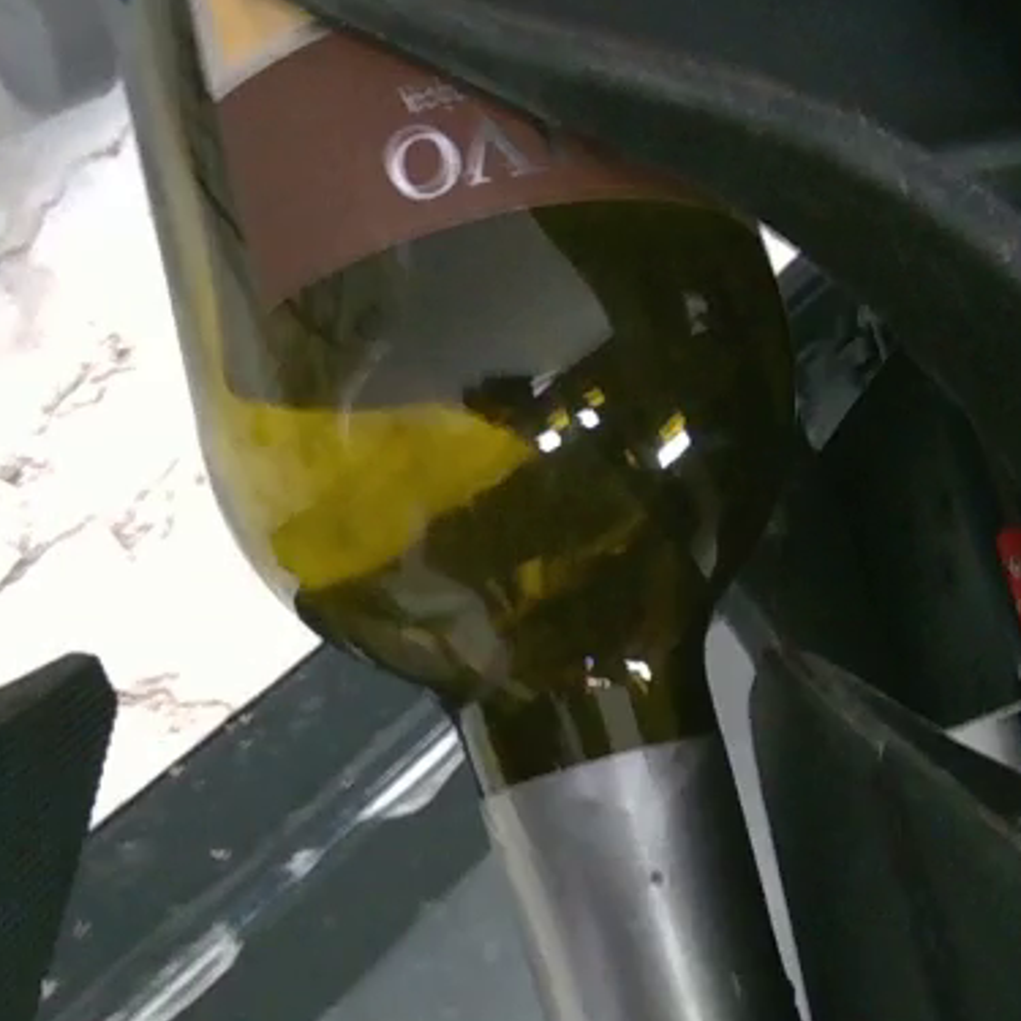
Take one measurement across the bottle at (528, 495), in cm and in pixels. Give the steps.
True size ≈ 5.8 cm
Endpoints: (248, 555), (796, 438)
Size in the image = √((796 − 248)² + (555 − 438)²) = 560 px
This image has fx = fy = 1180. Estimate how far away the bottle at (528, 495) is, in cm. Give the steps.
Depth = focal length × true size ÷ size in the image = 1180 × 5.8 ÷ 560 = 12.2 cm
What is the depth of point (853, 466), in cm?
17.4
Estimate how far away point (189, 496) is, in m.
0.320
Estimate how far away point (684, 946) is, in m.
0.113
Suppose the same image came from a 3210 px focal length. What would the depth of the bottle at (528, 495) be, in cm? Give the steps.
Depth = focal length × true size ÷ size in the image = 3210 × 5.8 ÷ 560 = 33.2 cm
